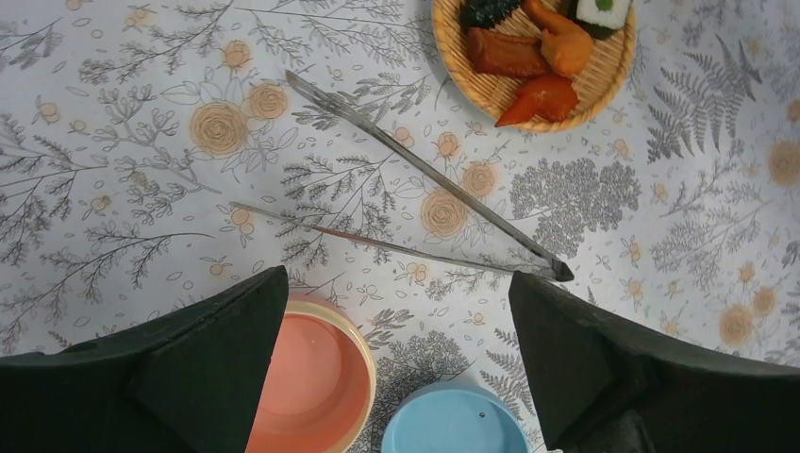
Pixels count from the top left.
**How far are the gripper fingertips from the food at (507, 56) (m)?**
0.238 m

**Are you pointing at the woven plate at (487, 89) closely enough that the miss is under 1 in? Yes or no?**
no

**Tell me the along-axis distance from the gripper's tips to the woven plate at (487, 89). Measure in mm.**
209 mm

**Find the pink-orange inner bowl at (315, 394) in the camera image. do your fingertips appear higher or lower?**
higher

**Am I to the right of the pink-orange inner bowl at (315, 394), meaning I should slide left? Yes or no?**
yes

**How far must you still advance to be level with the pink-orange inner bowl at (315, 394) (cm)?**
2.3 cm

